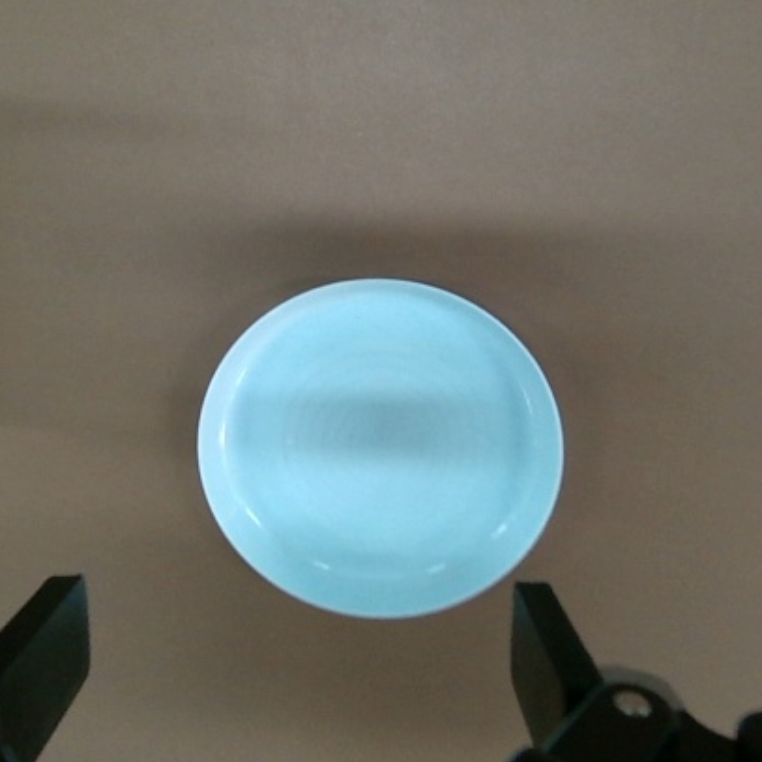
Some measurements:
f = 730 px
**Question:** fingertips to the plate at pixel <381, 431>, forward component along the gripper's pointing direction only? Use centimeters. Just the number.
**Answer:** 21.7

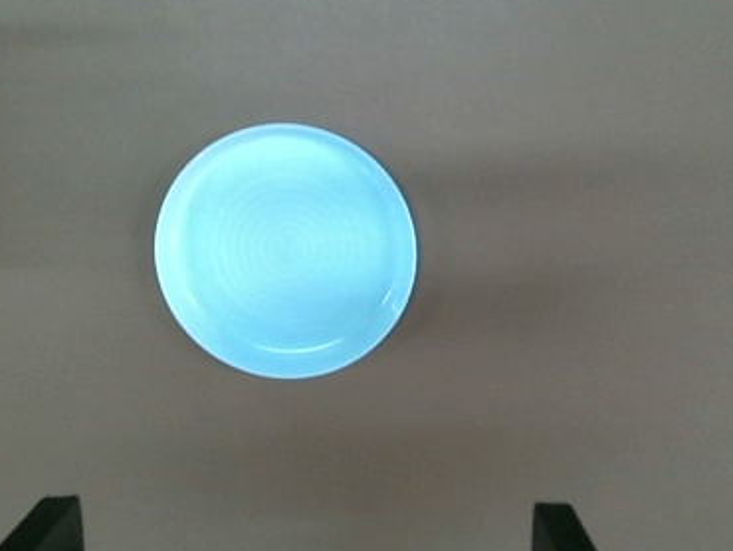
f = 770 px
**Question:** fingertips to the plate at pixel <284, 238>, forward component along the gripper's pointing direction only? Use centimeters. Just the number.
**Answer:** 39.7

